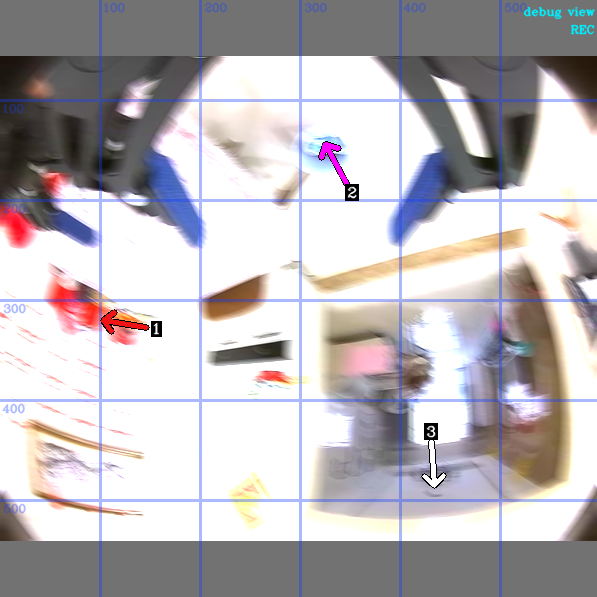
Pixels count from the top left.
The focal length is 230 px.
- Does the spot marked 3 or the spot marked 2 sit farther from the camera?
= spot marked 3
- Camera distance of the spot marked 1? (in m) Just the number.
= 1.19
